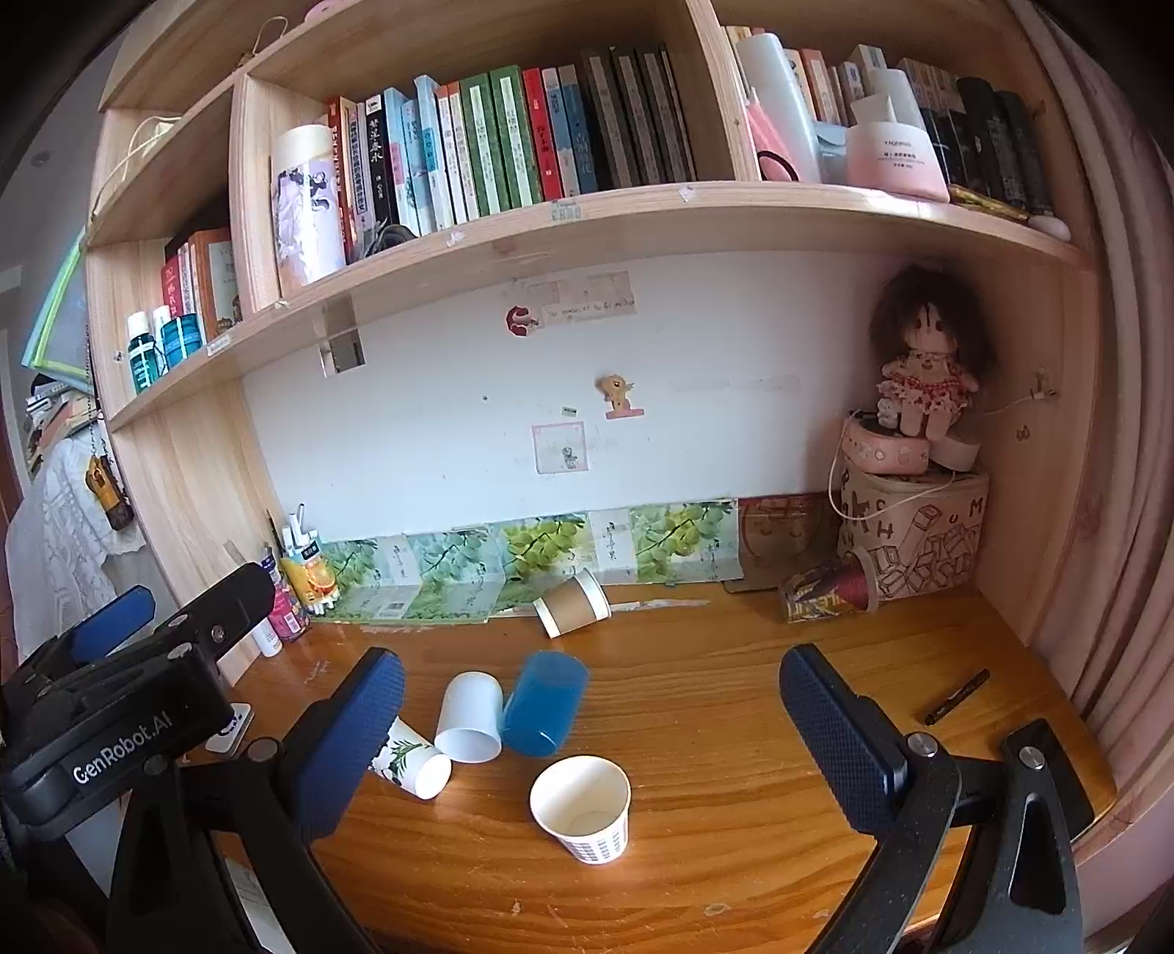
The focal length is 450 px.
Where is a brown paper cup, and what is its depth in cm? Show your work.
Pixel: (571, 604)
Edges: (541, 621), (603, 590)
Span in the image = sqrt((603 - 541)**2 + (621 - 590)**2) = 69 px
Physical span ~ 8.5 cm
Distance = focal length * physical span / span in the image = 450 * 8.5 / 69 = 55.4 cm
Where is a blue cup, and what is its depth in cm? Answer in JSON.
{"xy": [545, 703], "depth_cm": 40.2}
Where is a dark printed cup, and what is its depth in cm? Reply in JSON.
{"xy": [830, 588], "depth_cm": 47.7}
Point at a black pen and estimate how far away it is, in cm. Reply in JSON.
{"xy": [956, 696], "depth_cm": 32.8}
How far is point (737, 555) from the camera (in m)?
0.652
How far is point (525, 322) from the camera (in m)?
0.538
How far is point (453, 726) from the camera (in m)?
0.381
